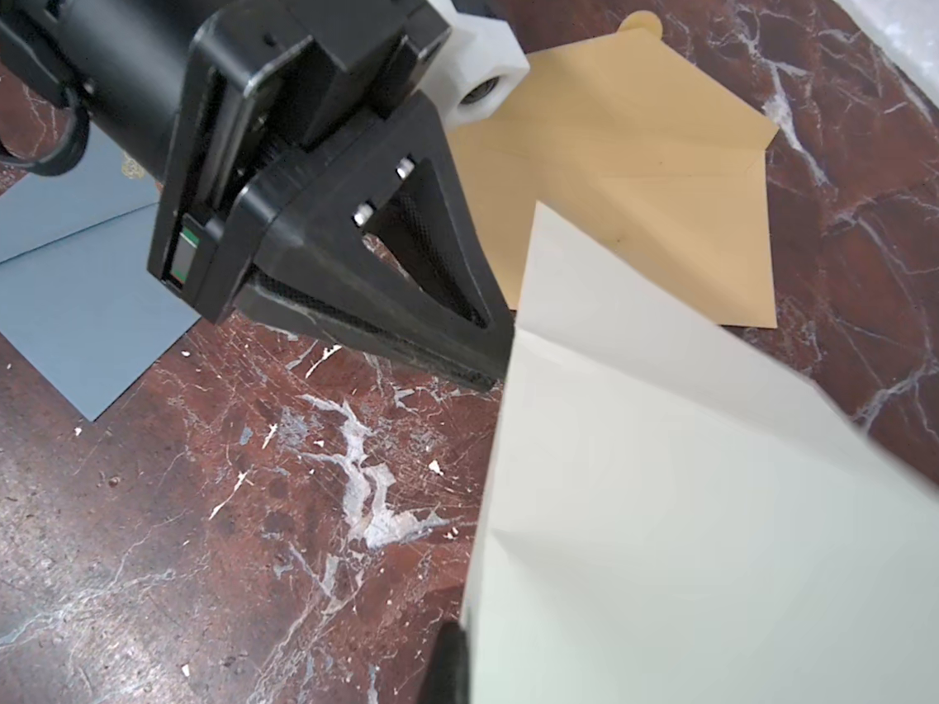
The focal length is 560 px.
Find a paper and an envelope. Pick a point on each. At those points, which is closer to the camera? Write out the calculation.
Paper: pixel (45, 259), depth ≈ 28.2 cm
Envelope: pixel (618, 139), depth ≈ 35.1 cm
Comparison: 28.2 < 35.1
Closer: paper
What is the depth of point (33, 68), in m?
0.133
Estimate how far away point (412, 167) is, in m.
0.159
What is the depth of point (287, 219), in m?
0.129
